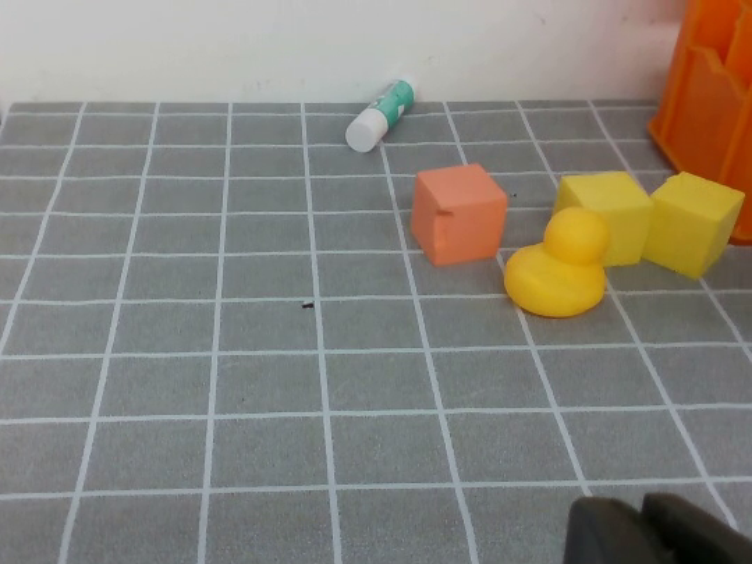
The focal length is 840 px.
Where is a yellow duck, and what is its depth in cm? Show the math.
Position in the image: (554, 279)
Opposite edges: (551, 317), (560, 211)
Span in pixels = √((560 - 551)² + (317 - 211)²) = 106 px
Physical span ≈ 5.1 cm
Distance from the camera = focal length × physical span / span in pixels = 840 × 5.1 / 106 = 40.4 cm
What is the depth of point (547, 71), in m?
0.58
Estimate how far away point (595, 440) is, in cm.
35.2
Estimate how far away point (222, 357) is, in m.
0.39
